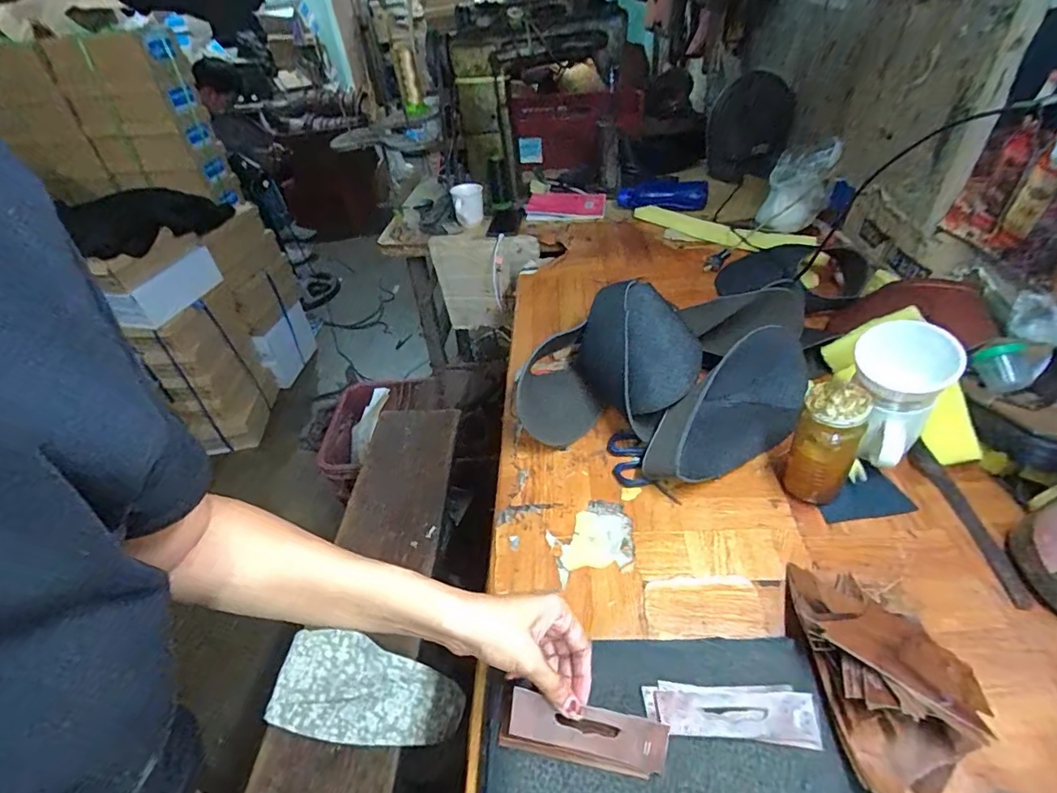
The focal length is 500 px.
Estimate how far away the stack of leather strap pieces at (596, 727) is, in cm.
40.3
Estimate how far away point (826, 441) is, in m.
0.524
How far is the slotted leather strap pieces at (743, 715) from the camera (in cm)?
41.2
